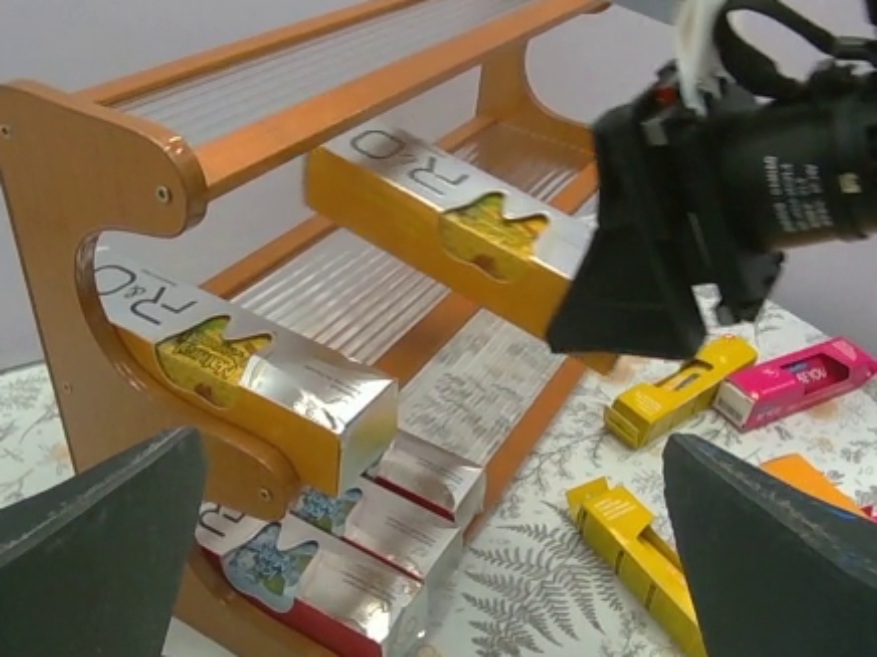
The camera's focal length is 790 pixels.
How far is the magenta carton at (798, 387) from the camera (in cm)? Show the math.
True span ≈ 4.9 cm
Endpoints: (786, 356), (806, 408)
Span in the image = √((806 − 786)² + (408 − 356)²) = 56 px
Distance = focal length × true span / span in the image = 790 × 4.9 / 56 = 69.1 cm
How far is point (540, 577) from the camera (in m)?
0.52
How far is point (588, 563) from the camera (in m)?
0.53
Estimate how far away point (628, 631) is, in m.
0.49
